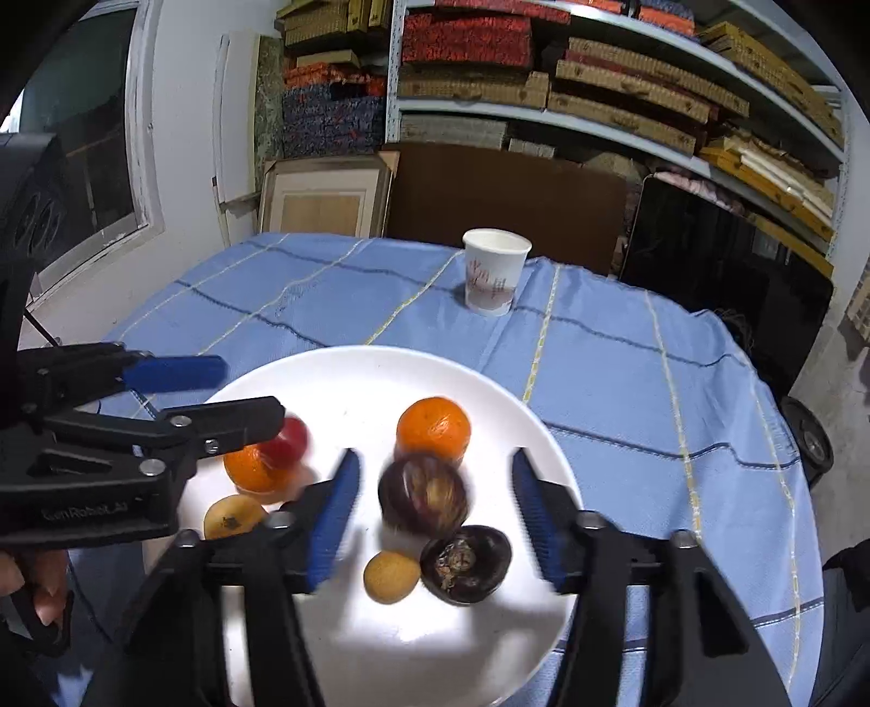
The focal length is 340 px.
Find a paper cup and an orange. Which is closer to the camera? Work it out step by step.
Paper cup: pixel (495, 271), depth ≈ 33.3 cm
Orange: pixel (433, 429), depth ≈ 19.3 cm
Compare the depths: 19.3 < 33.3
Closer to the camera: orange
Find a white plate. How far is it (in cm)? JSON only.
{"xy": [337, 392], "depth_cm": 24.5}
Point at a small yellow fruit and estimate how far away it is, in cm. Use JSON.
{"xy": [392, 576], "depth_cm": 13.6}
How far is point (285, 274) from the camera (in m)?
0.43
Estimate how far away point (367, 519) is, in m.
0.18
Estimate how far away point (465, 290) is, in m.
0.38
